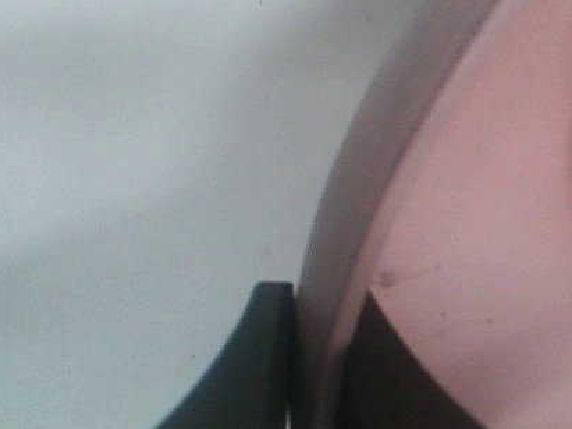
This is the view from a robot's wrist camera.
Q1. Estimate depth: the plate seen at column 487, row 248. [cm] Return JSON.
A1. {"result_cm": 11.8}

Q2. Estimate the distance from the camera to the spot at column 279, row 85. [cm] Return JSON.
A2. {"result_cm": 21.9}

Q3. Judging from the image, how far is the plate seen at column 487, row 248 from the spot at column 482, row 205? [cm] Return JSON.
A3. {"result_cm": 0.9}

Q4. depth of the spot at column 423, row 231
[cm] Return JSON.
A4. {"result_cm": 11.1}

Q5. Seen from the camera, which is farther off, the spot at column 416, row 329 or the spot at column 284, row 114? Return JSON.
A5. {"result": "spot at column 284, row 114"}

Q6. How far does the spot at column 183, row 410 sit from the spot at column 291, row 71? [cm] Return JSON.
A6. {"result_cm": 15.5}

